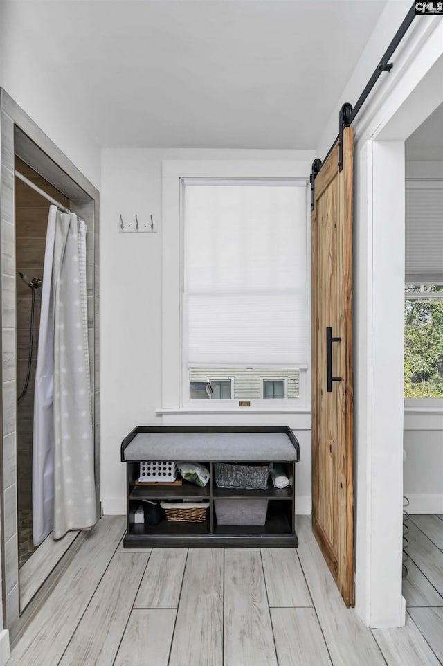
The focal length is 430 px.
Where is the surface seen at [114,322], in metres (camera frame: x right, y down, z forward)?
(-0.75, -0.07, 3.03)

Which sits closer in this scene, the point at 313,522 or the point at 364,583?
the point at 364,583

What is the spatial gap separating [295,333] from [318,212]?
0.83m

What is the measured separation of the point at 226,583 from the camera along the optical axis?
2.20 metres

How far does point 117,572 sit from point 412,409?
2.17 metres

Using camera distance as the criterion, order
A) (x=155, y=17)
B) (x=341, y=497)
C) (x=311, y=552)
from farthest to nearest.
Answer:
(x=311, y=552), (x=341, y=497), (x=155, y=17)

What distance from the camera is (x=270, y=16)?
174 centimetres

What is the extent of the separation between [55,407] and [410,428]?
2.37 metres

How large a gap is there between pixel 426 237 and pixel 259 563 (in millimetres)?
2408

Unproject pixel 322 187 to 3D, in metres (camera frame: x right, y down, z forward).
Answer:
(0.59, -0.85, 2.52)

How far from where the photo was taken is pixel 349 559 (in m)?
1.99

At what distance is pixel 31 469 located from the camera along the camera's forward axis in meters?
3.09

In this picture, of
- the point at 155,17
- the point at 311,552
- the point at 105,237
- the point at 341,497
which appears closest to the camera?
the point at 155,17

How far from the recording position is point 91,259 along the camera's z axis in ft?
9.38

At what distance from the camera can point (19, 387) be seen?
3057 mm

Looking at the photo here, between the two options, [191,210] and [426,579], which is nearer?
[426,579]

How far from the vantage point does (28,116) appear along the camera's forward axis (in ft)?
6.25

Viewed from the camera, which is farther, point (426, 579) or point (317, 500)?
point (317, 500)

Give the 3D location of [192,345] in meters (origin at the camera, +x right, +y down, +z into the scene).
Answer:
(-0.21, 0.09, 3.06)

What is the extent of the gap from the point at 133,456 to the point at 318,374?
124cm

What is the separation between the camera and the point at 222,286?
305cm

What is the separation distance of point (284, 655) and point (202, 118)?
106 inches

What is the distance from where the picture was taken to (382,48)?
5.58ft
